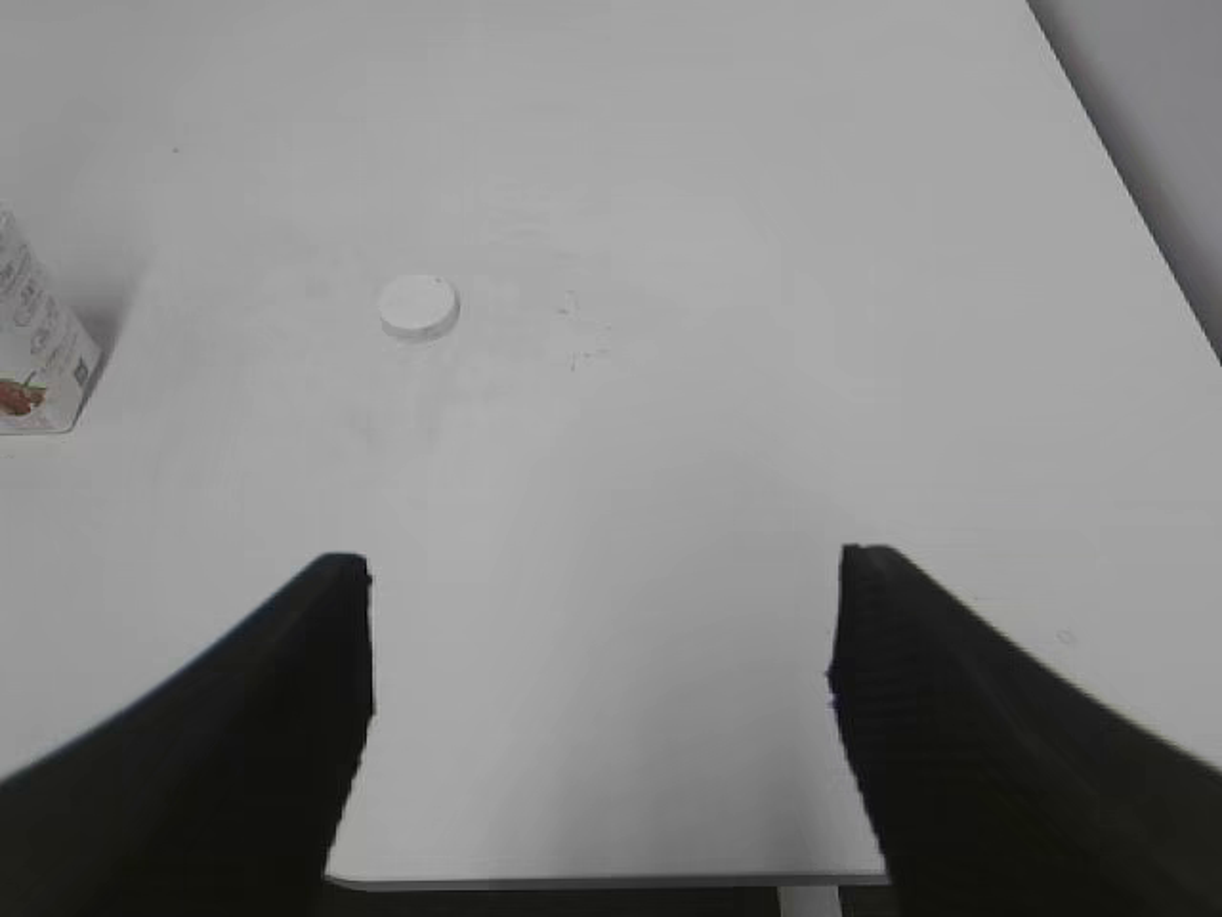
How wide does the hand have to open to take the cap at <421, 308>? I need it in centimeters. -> 4.1
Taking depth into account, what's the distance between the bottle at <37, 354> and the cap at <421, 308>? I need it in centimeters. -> 16.8
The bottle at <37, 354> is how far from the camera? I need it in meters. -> 0.409
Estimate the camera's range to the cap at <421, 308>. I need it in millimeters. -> 475
